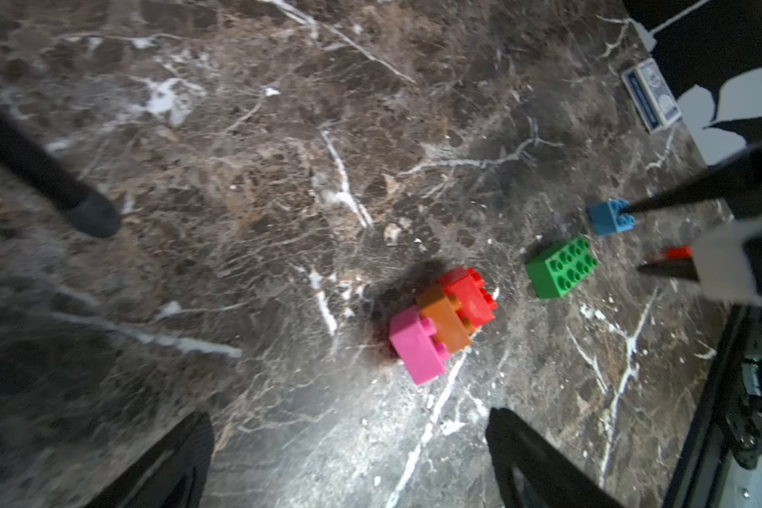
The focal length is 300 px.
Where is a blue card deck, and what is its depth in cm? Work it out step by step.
Position in the image: (652, 93)
Opposite edges: (635, 65), (667, 127)
Apparent size = sqrt((667 - 635)**2 + (127 - 65)**2) = 70 px
True size ~ 9.3 cm
Distance from the camera = focal length * true size / apparent size = 300 * 9.3 / 70 = 39.9 cm
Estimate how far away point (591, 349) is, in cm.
27.8
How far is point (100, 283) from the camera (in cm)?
14.2
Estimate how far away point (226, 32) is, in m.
0.20
